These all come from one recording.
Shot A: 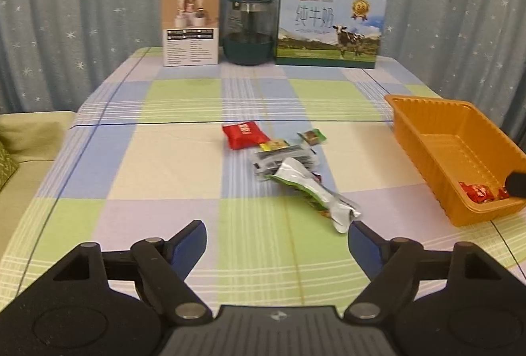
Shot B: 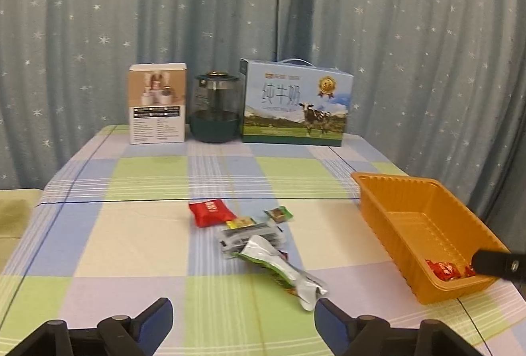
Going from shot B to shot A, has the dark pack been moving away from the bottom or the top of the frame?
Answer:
the bottom
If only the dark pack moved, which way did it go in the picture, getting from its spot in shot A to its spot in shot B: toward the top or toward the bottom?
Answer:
toward the bottom
